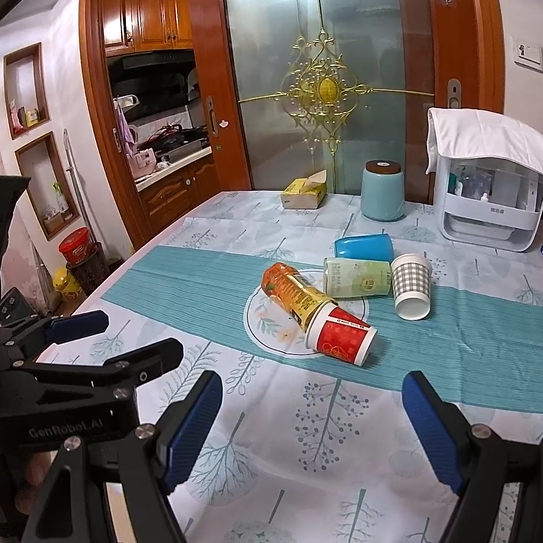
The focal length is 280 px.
If this image were mirrored left-to-right, would the orange printed cup near (293, 293) then be to the left or right of the grey checked cup near (409, 284)?
Options: right | left
right
If you were moving the grey checked cup near (409, 284) instead, would you move it left or right, as the camera sees it, to put it dead centre?
Options: left | right
left
If this photo were rotated a quarter turn anticlockwise, which part would the pale green cup near (357, 277) end up in, top or bottom?
Options: top | bottom
top
